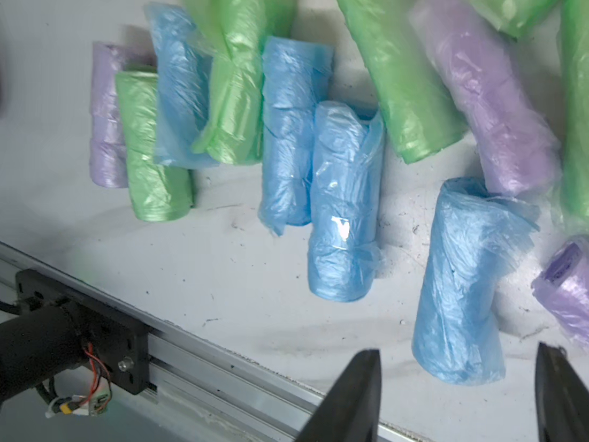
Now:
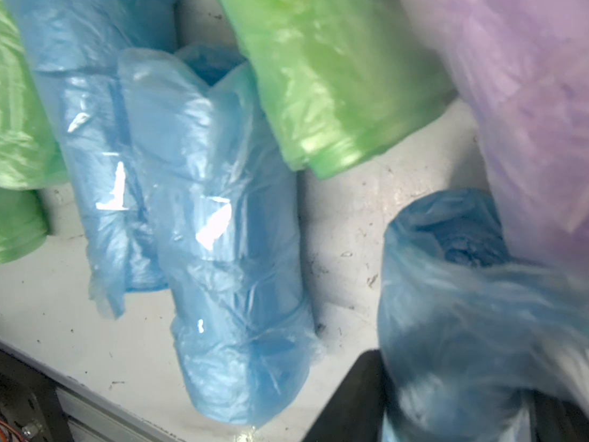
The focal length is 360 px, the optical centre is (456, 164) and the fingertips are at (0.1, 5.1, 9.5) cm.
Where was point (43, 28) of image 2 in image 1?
[282, 88]
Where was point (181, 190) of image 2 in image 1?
[339, 165]
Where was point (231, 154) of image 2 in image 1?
[368, 150]
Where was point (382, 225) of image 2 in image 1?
[426, 194]
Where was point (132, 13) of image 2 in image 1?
[317, 83]
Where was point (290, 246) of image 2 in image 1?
[376, 205]
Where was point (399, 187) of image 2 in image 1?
[436, 175]
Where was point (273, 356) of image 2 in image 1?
[363, 260]
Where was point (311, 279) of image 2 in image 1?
[379, 229]
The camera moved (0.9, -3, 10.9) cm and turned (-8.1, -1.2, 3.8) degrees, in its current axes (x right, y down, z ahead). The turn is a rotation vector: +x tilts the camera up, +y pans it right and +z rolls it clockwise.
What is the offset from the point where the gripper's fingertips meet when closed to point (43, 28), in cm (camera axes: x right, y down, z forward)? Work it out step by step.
Match in image 1: (282, 88)
Lens distortion: small
Without the rotation = (282, 88) rotated by (8.1, 1.2, -3.8) degrees = (278, 46)
Parallax in x = 278 - 43 = 235 px
Pixels from centre = 278 - 456 = -178 px
Depth = (focal length * move right - pixels from centre * move ahead) / parallax = (360 * 0.9 - (-178) * 10.9) / 235 = (324 - (-1940.2)) / 235 = 2264.2 / 235 = 9.6 cm
Right of the camera: about -11.1 cm
Down from the camera: about -3.4 cm
Offset = (right, down, depth) - fingertips = (-11.1, -3.4, 9.6) - (0.1, 5.1, 9.5) = (-11.2, -8.5, 0.1) cm
Is that point where the fingertips would close? no
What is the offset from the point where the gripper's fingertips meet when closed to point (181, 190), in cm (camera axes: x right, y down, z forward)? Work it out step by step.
Match in image 1: (339, 165)
Lens distortion: small
Without the rotation = (339, 165) rotated by (8.1, 1.2, -3.8) degrees = (345, 122)
Parallax in x = 345 - 181 = 164 px
Pixels from centre = 345 - 456 = -111 px
Depth = (focal length * move right - pixels from centre * move ahead) / parallax = (360 * 0.9 - (-111) * 10.9) / 164 = (324 - (-1209.9)) / 164 = 1533.9 / 164 = 9.4 cm
Right of the camera = (x - centre x) * depth / focal length = (181 - 456) * 9.4 / 360 = -7.2 cm
Down from the camera = (y - centre y) * depth / focal length = (190 - 164) * 9.4 / 360 = 0.7 cm
Offset = (right, down, depth) - fingertips = (-7.2, 0.7, 9.4) - (0.1, 5.1, 9.5) = (-7.3, -4.4, -0.1) cm
Is that point where the fingertips would close? no
